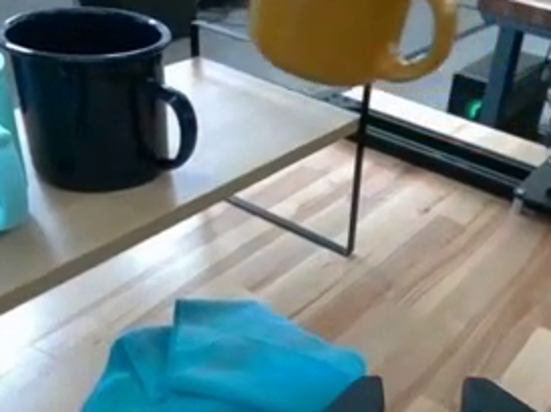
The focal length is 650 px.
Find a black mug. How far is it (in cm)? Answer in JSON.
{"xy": [107, 39], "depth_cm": 43.1}
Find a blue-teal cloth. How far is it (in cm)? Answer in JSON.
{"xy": [218, 382], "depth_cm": 43.3}
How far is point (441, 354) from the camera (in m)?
0.56
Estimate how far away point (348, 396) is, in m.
0.10
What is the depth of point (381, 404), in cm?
9.5
